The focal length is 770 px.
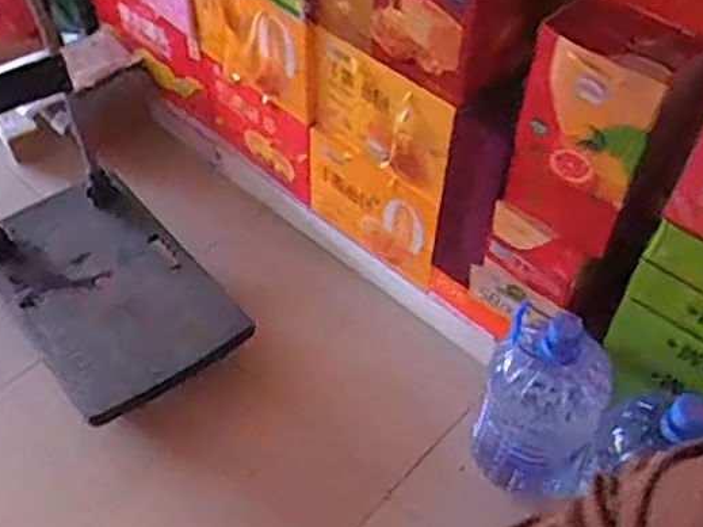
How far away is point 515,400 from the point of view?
1.437 metres

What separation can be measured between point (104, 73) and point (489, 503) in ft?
5.507

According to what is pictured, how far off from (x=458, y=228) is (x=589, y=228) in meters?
0.491

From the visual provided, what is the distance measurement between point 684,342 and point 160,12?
1559 mm

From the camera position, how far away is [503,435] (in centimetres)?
151.3

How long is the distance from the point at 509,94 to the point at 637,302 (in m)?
0.482

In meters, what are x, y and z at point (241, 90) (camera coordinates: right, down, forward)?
(-0.273, -0.434, 1.972)

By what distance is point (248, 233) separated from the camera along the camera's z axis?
2.042 m

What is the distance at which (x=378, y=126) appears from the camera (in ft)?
5.513

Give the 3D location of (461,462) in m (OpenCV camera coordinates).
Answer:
(0.239, 0.434, 1.646)

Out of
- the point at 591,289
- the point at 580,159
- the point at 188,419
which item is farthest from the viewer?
the point at 188,419

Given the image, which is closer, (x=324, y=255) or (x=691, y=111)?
(x=691, y=111)

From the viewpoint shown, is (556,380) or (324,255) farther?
(324,255)

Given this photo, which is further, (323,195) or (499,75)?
(323,195)

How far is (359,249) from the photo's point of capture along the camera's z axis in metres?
1.915

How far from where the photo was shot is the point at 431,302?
1.821 m

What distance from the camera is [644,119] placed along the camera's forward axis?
3.953 feet

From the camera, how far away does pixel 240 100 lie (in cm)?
199.2

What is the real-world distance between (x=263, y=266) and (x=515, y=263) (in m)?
0.786

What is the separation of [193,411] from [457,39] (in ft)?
3.027

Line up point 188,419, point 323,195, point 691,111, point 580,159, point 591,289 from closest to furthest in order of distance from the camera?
point 691,111, point 580,159, point 591,289, point 188,419, point 323,195

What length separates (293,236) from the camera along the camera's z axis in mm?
2057

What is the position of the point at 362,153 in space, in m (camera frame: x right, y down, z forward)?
(0.026, -0.249, 1.763)
